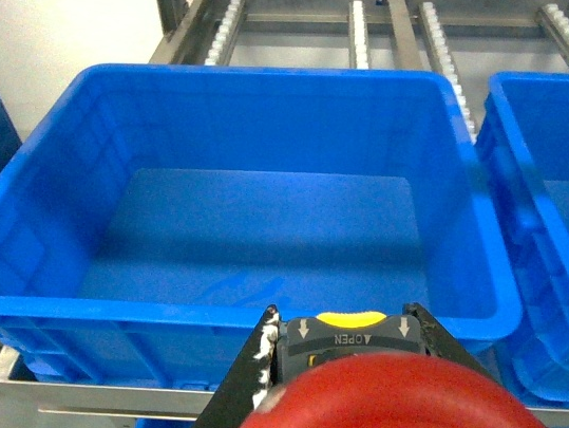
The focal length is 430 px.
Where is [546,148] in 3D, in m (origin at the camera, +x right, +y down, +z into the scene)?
(0.335, -0.084, 0.528)

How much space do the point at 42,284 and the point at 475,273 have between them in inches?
15.87

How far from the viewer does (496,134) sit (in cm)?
43.1

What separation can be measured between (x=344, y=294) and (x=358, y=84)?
240mm

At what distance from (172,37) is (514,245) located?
775 millimetres

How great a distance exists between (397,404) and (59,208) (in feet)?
1.529

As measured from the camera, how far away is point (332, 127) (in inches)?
20.97

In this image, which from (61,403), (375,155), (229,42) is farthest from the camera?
(229,42)

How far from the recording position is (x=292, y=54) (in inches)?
44.86

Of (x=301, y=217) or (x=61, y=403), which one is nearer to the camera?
(x=61, y=403)

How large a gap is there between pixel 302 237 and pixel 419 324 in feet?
1.466

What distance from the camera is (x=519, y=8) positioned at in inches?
39.71

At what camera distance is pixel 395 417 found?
0.200 feet

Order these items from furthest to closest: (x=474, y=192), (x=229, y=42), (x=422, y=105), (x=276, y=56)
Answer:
1. (x=276, y=56)
2. (x=229, y=42)
3. (x=422, y=105)
4. (x=474, y=192)

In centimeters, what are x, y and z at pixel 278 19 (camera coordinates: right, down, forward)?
(-1.5, -48.0, 106.2)

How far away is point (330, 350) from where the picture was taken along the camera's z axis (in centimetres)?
8.3

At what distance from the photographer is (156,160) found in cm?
60.1

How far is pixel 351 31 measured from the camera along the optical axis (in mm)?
952

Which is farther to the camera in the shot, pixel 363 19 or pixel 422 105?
pixel 363 19

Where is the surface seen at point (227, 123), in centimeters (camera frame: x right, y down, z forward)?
(-7.1, -11.5, 54.4)

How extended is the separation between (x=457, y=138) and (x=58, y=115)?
15.80 inches

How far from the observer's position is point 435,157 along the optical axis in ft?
1.523
